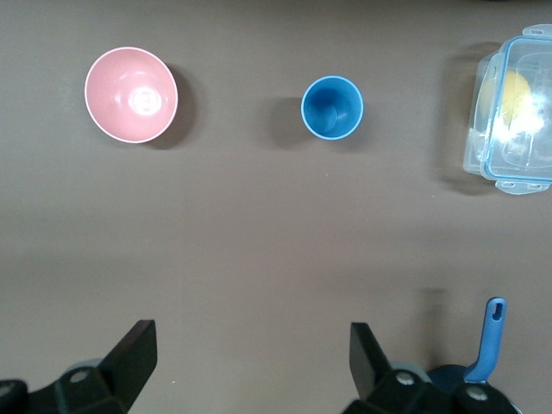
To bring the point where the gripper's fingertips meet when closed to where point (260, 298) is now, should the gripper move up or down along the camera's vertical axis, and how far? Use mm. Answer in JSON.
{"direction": "down", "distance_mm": 102}

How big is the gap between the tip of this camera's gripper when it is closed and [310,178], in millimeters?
420

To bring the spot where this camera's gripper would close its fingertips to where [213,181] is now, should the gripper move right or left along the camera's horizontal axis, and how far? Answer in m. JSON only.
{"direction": "left", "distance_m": 0.098}

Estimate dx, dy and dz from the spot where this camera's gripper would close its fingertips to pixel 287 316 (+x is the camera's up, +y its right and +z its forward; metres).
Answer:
(-0.137, 0.028, 0.439)

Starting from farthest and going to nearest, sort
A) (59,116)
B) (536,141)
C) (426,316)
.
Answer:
(426,316) → (59,116) → (536,141)

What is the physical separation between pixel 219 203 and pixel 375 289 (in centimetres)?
31.6

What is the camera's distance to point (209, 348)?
610 mm

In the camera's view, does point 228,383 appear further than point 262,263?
Yes

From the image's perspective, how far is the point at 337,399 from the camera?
634mm

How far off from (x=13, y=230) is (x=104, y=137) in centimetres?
23.0

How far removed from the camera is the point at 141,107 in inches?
20.89

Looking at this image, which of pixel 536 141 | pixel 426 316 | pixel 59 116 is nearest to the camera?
pixel 536 141

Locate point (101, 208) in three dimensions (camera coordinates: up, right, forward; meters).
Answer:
(0.000, -0.300, 0.564)

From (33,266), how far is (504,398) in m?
0.691

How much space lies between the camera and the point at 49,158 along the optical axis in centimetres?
54.8

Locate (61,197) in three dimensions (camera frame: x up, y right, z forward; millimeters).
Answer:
(19, -366, 559)

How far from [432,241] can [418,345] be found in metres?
0.201

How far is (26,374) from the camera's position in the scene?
0.611 m

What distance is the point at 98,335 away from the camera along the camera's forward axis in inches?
23.67

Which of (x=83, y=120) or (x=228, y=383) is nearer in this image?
(x=83, y=120)

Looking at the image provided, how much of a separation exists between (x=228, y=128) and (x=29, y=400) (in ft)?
1.591

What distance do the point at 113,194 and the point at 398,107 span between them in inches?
19.61

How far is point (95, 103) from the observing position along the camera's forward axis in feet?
1.614

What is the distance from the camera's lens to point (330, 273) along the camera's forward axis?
59.1 cm

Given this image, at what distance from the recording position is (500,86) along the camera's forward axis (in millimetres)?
470

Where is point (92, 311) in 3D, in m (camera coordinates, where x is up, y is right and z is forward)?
(-0.186, -0.333, 0.594)
